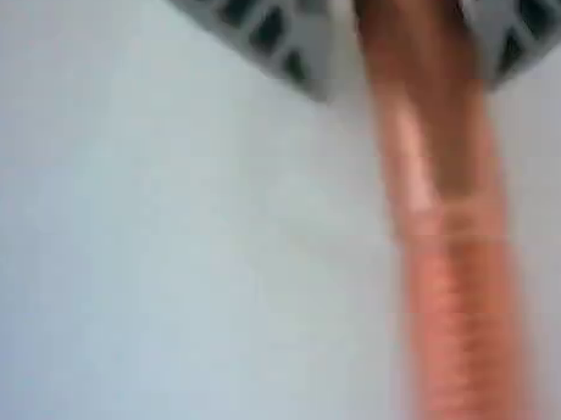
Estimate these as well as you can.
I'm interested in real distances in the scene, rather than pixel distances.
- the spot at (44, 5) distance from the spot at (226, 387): 11 cm
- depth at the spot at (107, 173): 13 cm
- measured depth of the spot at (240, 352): 16 cm
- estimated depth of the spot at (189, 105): 13 cm
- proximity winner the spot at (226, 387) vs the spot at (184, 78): the spot at (184, 78)
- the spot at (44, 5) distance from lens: 12 cm
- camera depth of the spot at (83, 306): 15 cm
